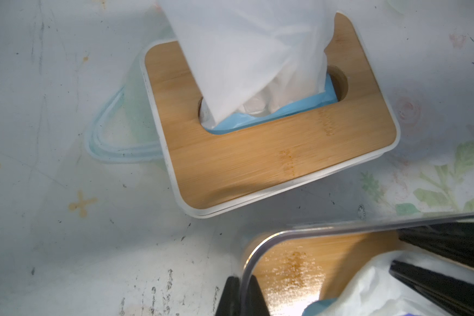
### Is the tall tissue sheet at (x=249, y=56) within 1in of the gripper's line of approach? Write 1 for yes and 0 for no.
0

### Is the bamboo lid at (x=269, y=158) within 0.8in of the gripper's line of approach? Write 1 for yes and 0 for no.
0

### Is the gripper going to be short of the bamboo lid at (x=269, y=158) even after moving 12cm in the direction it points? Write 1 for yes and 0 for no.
0

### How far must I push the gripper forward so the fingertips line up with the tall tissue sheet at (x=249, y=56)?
0.9cm

